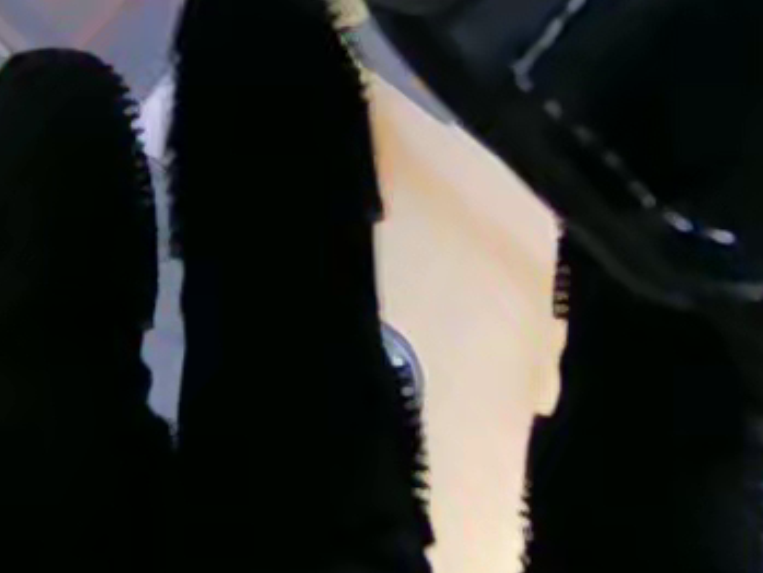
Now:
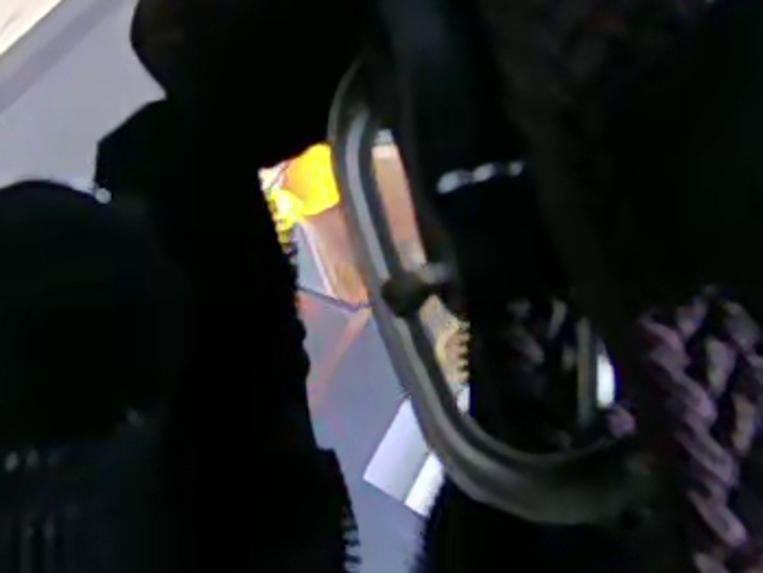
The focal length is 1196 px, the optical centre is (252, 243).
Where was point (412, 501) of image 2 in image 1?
hidden
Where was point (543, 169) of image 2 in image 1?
moved
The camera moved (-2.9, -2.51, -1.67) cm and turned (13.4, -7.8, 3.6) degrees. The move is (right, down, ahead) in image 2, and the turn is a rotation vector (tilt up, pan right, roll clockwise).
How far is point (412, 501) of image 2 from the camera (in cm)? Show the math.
In image 1: hidden, so can't triangulate
Estimated depth ~ 47.8 cm
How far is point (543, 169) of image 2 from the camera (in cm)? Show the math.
In image 1: it moved, so can't triangulate
Estimated depth ~ 11.2 cm
